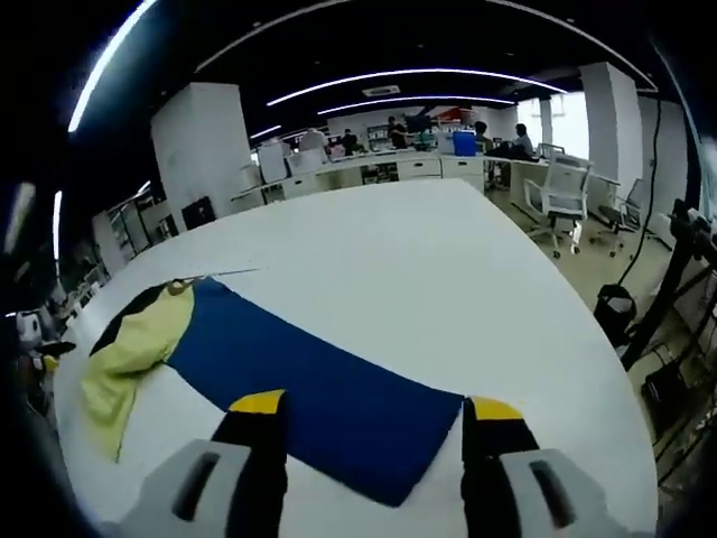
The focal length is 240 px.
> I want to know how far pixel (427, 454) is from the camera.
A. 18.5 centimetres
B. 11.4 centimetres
B
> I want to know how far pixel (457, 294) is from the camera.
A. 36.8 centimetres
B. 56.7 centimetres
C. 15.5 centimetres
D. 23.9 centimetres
D
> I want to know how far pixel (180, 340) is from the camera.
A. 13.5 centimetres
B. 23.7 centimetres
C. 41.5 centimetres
B
